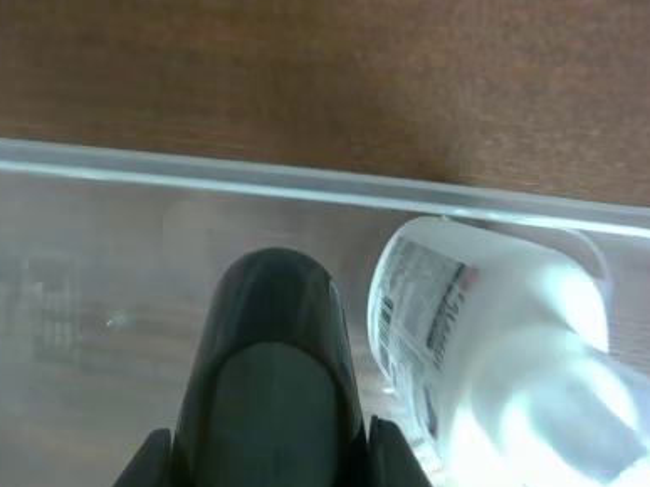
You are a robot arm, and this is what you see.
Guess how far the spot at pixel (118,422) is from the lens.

22.5 centimetres

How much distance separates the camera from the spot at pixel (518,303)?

12.6 centimetres

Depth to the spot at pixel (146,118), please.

20.8 centimetres

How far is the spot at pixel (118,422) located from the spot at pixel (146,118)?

13.0 centimetres

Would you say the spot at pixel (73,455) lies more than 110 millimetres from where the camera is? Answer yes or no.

yes

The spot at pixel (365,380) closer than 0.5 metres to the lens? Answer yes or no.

yes

